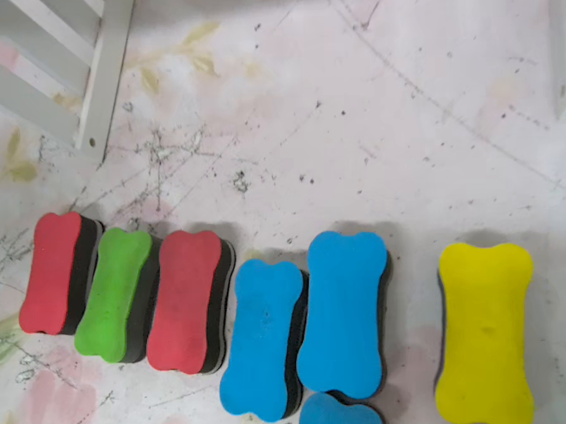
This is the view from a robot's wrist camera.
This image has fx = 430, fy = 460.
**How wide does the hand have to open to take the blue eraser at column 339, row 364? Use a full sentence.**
The width of the blue eraser at column 339, row 364 is 3.4 centimetres.

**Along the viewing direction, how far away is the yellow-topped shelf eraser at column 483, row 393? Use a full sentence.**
From the lens, the yellow-topped shelf eraser at column 483, row 393 is about 17.0 centimetres away.

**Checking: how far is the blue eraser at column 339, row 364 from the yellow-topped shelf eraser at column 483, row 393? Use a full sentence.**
The real-world distance between the blue eraser at column 339, row 364 and the yellow-topped shelf eraser at column 483, row 393 is approximately 6.0 centimetres.

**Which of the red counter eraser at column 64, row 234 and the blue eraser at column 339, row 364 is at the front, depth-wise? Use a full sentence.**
Between the red counter eraser at column 64, row 234 and the blue eraser at column 339, row 364, the one that comes first in depth is the blue eraser.

